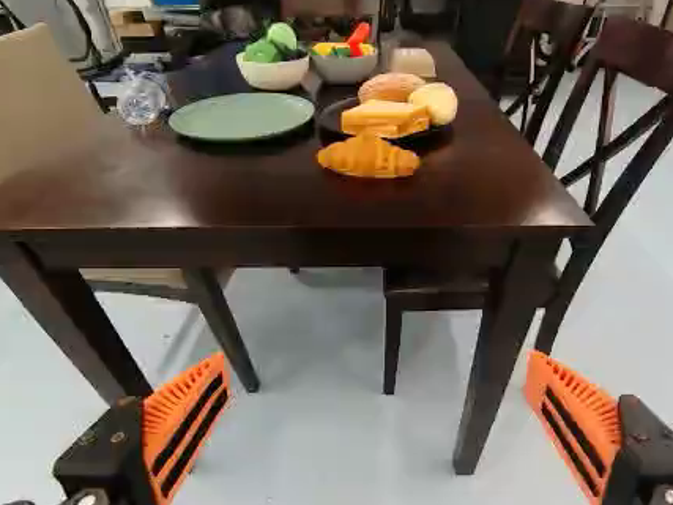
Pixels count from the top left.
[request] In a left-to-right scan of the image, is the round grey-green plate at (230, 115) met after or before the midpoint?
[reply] Before
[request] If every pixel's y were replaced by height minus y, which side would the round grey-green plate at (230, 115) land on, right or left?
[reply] Left
